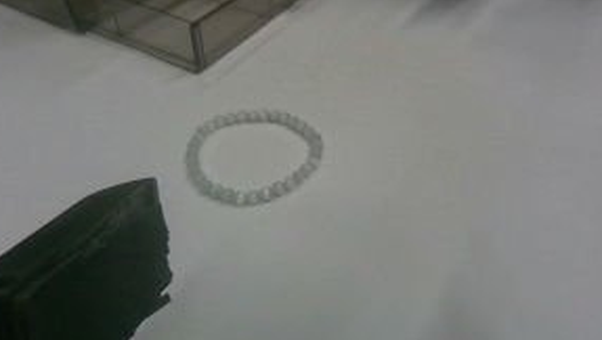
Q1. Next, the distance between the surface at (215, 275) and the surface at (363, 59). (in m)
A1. 0.170m

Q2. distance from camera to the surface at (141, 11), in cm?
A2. 27.3cm

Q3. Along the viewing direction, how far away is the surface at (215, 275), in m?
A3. 0.177m

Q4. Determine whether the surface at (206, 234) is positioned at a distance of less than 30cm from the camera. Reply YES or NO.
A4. YES

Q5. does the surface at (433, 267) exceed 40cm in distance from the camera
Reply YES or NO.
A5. NO

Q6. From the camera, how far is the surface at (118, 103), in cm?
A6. 25.4cm

